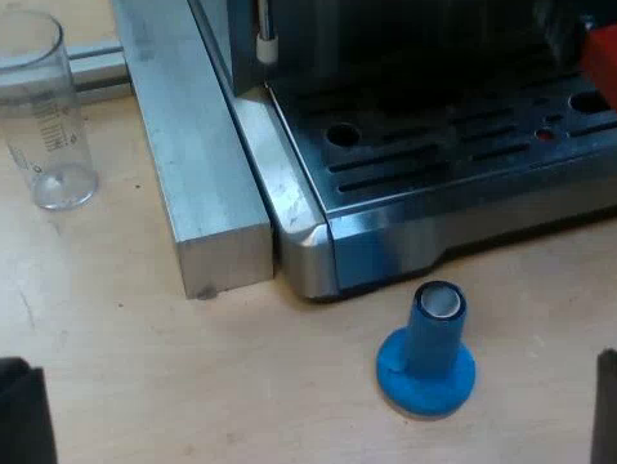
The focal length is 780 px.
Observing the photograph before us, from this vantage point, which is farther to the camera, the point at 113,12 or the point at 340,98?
the point at 113,12

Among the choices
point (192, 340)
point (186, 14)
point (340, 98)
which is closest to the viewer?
point (192, 340)

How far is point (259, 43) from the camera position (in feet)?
1.47

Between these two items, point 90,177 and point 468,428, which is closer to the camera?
point 468,428

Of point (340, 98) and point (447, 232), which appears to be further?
point (340, 98)

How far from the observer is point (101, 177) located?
0.50 metres

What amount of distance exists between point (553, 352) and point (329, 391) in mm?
123

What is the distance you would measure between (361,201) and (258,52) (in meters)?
0.11

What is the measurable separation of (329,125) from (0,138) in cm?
22.8

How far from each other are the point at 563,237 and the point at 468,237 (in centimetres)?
7.5

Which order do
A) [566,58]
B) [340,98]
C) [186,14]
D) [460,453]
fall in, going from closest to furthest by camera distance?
1. [566,58]
2. [460,453]
3. [340,98]
4. [186,14]

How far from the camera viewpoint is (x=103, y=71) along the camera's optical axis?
1.747 ft

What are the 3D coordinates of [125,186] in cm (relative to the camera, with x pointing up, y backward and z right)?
(2.9, -49.9, -11.7)

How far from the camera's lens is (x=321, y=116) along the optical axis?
18.07 inches

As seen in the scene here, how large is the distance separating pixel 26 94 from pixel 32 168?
5.9cm

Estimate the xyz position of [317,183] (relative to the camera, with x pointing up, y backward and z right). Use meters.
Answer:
(0.026, -0.424, 0.005)

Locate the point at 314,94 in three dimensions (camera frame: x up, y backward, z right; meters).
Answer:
(0.083, -0.471, 0.004)

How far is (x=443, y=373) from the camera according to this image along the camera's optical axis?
15.18 inches

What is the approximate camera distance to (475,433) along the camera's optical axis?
391mm

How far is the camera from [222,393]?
405mm

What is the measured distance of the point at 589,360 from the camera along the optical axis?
16.47 inches

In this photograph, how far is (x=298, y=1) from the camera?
17.26 inches

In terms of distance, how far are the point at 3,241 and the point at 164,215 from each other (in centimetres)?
9.5
